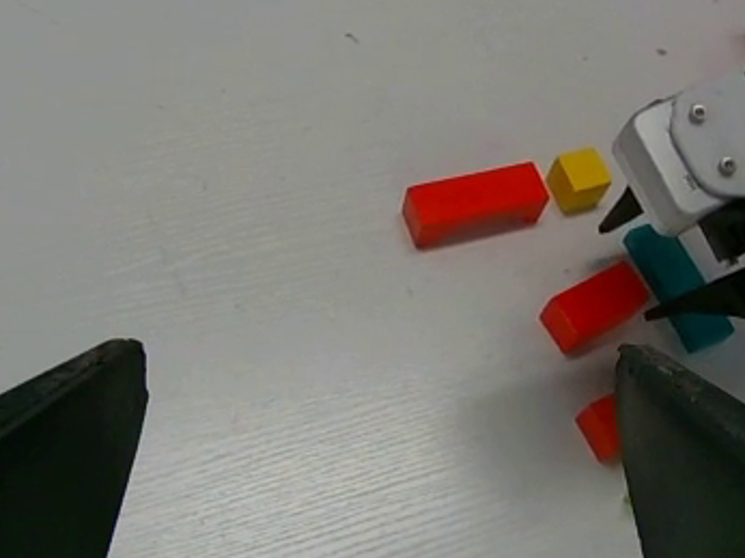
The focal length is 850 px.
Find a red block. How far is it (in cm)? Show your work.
Pixel: (481, 203)
Opposite edges: (406, 219), (545, 188)
Size in pixels = sqrt((545 - 406)^2 + (219 - 188)^2) = 142 px
True size: about 7.9 cm
Distance = focal length * true size / size in pixels = 850 * 7.9 / 142 = 47.3 cm
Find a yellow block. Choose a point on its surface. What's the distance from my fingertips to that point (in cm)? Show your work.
Where the fingertips would meet: at (375, 362), depth: about 14.9 cm
Yellow block: at (578, 177), depth: about 47.2 cm
Ahead = object depth - fingertip depth = 47.2 - 14.9 = 32.3 cm
Right of the fingertips: about 10.1 cm
Down from the fingertips: about -6.6 cm
Straight-line distance = sqrt(ahead^2 + right^2 + down^2) = sqrt(32.3^2 + 10.1^2 + (-6.6)^2) = 34.5 cm
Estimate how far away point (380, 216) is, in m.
0.47
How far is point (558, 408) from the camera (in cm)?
43.2
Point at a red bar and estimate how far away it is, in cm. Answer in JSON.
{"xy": [597, 421], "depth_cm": 41.1}
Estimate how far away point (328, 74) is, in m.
0.51
